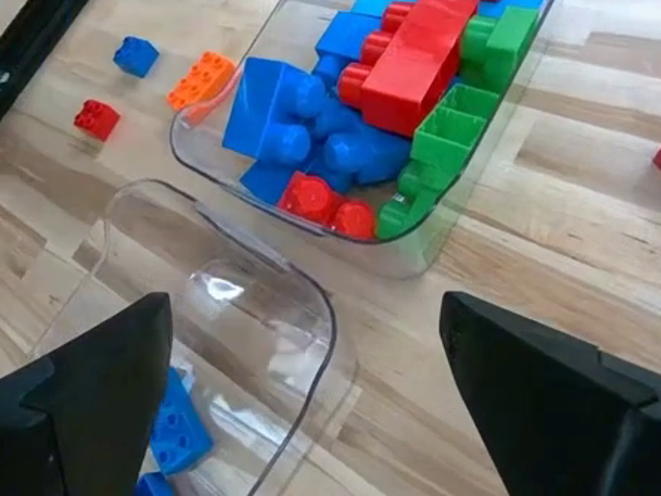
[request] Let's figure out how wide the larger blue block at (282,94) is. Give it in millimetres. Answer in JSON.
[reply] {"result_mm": 51}
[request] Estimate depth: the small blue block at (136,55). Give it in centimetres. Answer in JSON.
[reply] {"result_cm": 48.1}
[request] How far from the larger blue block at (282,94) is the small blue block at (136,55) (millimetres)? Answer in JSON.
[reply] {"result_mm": 237}
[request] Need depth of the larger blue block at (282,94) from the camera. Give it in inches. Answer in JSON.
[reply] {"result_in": 12.2}
